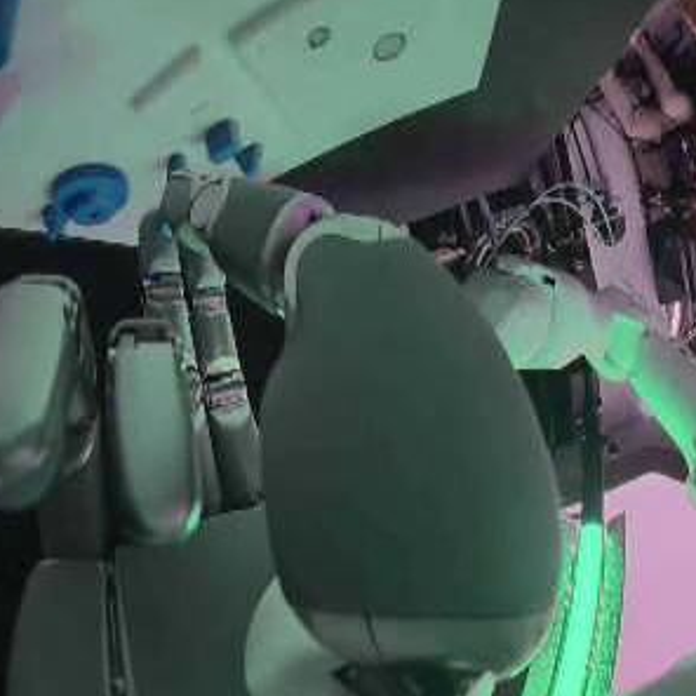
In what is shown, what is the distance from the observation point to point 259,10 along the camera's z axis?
0.375 feet

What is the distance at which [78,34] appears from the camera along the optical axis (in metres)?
0.074

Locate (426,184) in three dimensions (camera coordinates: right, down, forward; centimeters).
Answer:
(12.7, -19.6, 46.1)

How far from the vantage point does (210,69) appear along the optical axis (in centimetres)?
13.2

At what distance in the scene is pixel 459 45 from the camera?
0.181 metres

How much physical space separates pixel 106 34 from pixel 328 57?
0.395 ft

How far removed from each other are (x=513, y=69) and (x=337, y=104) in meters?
0.169

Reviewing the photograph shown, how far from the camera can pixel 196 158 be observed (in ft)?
0.636

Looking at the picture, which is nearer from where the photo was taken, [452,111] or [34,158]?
[34,158]

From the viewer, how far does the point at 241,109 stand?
0.556ft

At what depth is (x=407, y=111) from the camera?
250 mm

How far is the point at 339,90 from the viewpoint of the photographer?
0.190m

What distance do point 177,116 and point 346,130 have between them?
0.146 m

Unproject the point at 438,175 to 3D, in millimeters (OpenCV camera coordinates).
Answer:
(139, -197, 435)

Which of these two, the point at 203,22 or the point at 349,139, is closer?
the point at 203,22

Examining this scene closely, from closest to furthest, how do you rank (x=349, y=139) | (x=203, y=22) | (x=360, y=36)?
(x=203, y=22)
(x=360, y=36)
(x=349, y=139)

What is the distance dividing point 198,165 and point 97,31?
12.3 cm

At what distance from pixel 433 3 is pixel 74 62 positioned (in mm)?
193

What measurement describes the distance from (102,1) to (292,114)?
14.2 centimetres

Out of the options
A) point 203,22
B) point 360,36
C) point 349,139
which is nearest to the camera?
point 203,22

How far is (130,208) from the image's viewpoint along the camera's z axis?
0.222m

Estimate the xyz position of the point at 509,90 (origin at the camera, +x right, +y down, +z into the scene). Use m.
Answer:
(0.169, -0.194, 0.258)

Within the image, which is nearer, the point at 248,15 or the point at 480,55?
the point at 248,15
